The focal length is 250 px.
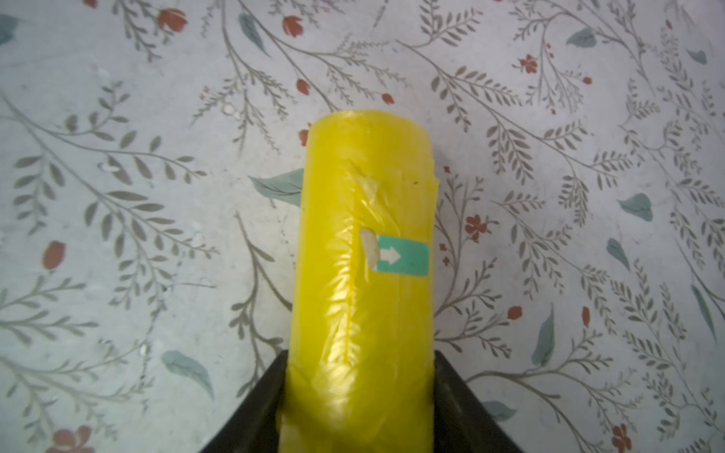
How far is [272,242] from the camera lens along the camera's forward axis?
112mm

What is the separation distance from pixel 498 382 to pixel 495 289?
1.71 inches

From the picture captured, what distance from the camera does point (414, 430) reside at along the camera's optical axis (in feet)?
0.238

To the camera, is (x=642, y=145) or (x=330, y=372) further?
(x=642, y=145)

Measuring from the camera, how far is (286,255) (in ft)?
0.370

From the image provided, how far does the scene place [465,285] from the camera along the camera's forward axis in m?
0.133

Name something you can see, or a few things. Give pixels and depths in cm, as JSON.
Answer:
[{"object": "yellow roll", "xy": [364, 235], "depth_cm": 7.9}]

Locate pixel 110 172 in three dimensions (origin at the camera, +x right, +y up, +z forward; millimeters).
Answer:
(-99, 18, 101)

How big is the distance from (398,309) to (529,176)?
5.13 inches

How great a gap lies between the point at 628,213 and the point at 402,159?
0.189 meters

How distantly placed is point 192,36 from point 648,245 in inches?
11.64

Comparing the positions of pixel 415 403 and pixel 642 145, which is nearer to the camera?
pixel 415 403

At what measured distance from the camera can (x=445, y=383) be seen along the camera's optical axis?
0.249ft

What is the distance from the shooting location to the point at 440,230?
0.439 feet

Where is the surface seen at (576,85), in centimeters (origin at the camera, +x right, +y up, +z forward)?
(15.2, 8.9, 17.7)

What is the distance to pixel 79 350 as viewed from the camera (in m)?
0.090

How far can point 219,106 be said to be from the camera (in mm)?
115

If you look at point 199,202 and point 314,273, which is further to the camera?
point 199,202
